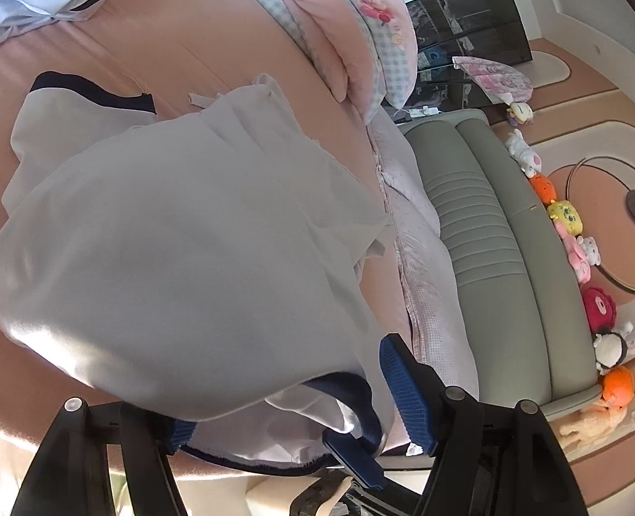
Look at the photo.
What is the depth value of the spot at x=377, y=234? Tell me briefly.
About 33.8cm.

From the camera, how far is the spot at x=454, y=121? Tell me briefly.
The camera is 135.1cm from the spot at x=454, y=121.

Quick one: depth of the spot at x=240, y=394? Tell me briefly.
7.6cm.

